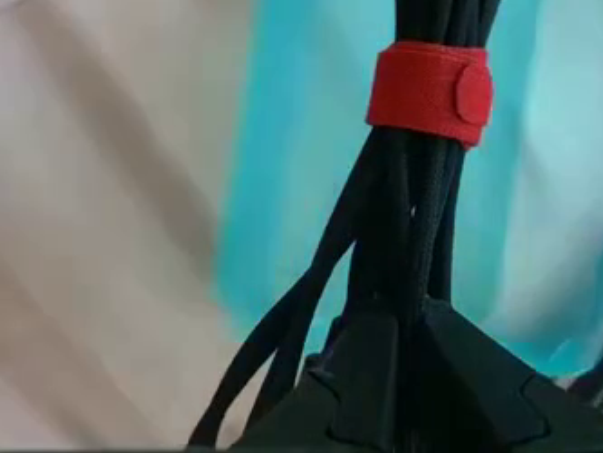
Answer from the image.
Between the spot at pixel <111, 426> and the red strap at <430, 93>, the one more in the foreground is the red strap at <430, 93>.
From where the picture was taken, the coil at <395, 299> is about 10.0 cm away.
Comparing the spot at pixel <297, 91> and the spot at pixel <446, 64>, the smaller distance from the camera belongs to the spot at pixel <446, 64>.
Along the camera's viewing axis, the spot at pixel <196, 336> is 25.9 cm out.
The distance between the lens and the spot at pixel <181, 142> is 24.8 cm.
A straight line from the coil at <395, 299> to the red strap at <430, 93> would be 3.5 cm long.
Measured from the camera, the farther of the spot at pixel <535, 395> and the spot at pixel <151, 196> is the spot at pixel <151, 196>.
